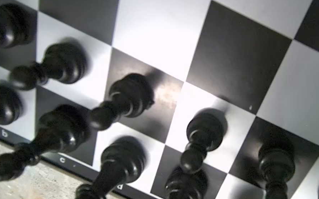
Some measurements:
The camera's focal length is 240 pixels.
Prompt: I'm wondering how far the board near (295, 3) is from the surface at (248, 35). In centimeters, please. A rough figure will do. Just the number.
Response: 2

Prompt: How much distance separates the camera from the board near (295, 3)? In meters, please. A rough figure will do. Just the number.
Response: 0.07

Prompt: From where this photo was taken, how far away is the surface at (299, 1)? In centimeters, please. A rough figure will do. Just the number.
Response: 7

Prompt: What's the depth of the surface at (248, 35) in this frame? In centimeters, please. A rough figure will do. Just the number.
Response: 8

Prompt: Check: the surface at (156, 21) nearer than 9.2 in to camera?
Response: yes

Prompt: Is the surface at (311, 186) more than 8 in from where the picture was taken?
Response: no

